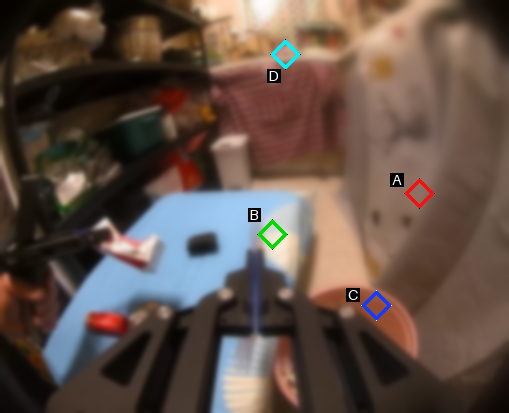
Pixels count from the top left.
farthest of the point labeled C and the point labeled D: the point labeled D
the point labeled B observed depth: 16.6 in
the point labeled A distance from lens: 12.5 in
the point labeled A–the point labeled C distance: 10.1 in
